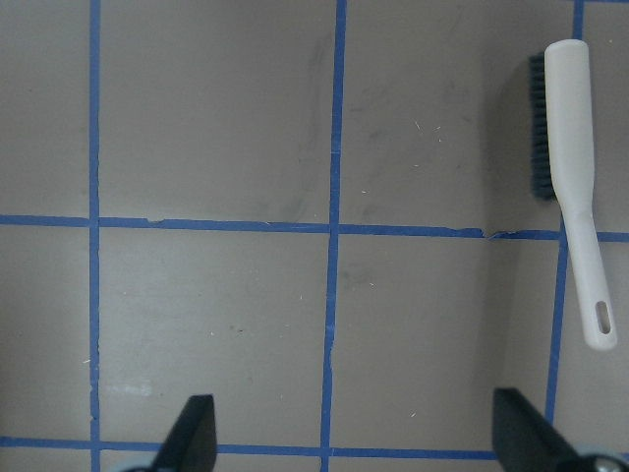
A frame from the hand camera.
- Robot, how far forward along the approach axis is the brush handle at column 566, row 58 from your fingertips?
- about 266 millimeters
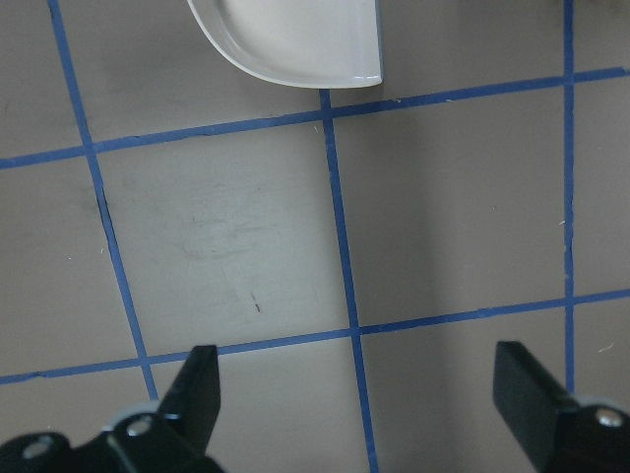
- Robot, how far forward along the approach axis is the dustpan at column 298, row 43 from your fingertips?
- about 317 millimeters
